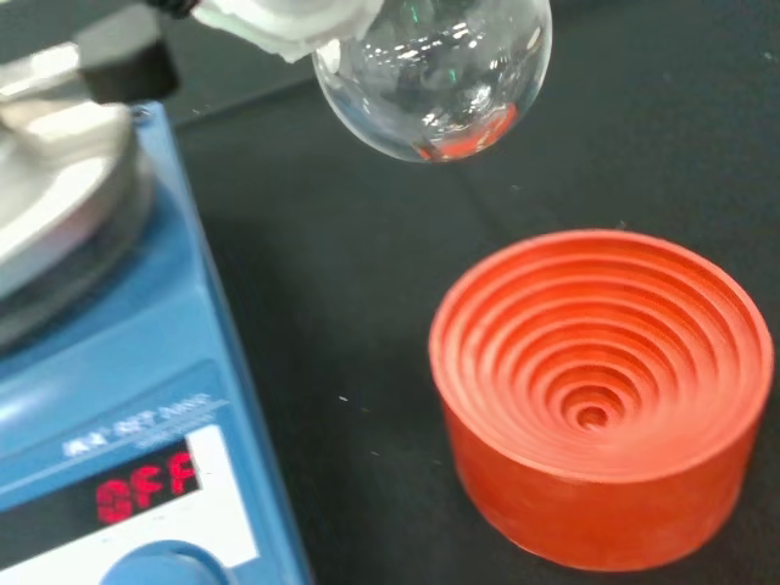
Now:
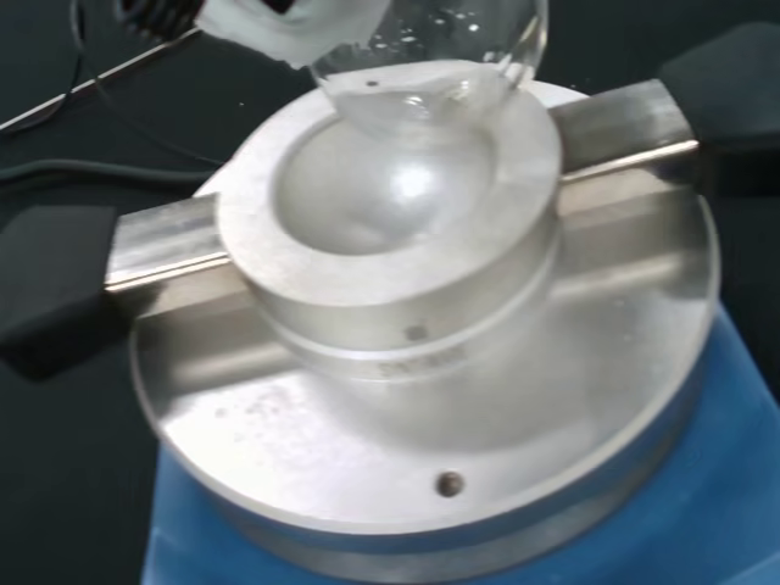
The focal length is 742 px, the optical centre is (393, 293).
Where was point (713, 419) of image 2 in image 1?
[152, 258]
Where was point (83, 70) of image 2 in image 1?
out of view
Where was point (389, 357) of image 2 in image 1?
out of view
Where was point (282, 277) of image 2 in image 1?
out of view
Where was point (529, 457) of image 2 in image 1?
out of view
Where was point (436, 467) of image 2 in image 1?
out of view
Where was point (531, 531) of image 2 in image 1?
out of view
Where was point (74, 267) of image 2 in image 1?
out of view
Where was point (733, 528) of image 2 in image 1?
[138, 307]
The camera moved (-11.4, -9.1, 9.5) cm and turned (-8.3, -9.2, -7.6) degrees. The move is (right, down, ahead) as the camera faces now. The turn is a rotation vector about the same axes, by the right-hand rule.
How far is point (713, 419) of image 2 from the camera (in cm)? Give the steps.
Same point in image 1: (152, 258)
Lens distortion: small
Without the rotation = (152, 258) rotated by (8.3, 9.2, 7.6) degrees = (288, 129)
Shift in x = 288 - 713 = -425 px
Pixels from centre = 288 - 393 = -105 px
Depth = (focal length × move right - pixels from centre × move ahead) / shift = (742 × (-11.4) - (-105) × 9.5) / (-425) = (-8458.8 - (-997.5)) / (-425) = -7461.3 / (-425) = 17.6 cm
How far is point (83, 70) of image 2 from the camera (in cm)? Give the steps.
Same point in image 1: out of view, so can't triangulate
Estimated depth ≈ 47.4 cm
